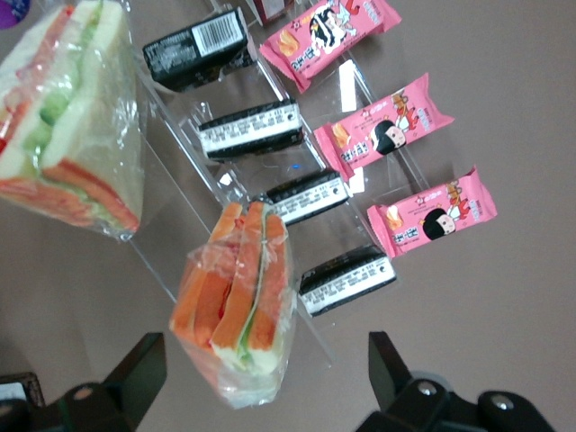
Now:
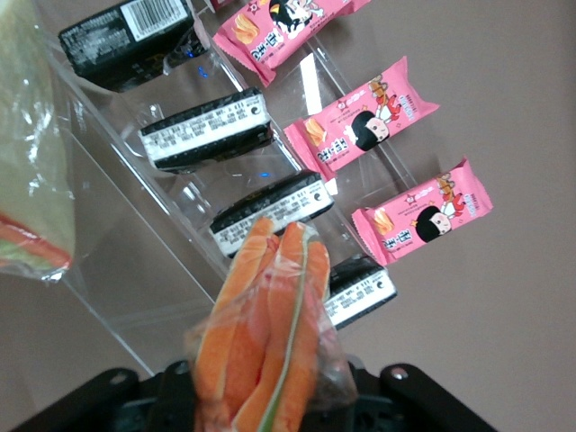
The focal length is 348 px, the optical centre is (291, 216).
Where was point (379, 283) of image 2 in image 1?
[381, 268]
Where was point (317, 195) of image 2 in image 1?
[335, 190]
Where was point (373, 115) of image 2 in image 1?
[393, 124]
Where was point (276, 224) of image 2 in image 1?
[300, 211]
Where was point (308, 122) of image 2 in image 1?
[335, 127]
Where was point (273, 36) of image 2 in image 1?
[311, 50]
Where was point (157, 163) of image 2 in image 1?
[209, 154]
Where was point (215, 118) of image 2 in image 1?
[258, 121]
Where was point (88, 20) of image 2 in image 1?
[166, 38]
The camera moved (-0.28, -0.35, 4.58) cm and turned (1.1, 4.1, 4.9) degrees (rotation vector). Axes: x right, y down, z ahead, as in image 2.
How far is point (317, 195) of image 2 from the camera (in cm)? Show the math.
Same point in image 1: (335, 190)
Lens distortion: small
With the camera's turn undone = (335, 190) rotated by (-1.1, -4.1, -4.9) degrees = (308, 194)
Shift in x = 308 − 317 = -9 px, too small to triangulate
Estimated depth ≈ 20.6 cm
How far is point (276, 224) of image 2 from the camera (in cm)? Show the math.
Same point in image 1: (300, 211)
Lens distortion: small
With the camera's turn undone = (300, 211) rotated by (-1.1, -4.1, -4.9) degrees = (275, 218)
Shift in y = 218 − 224 = -6 px, too small to triangulate
Estimated depth ≈ 20.6 cm
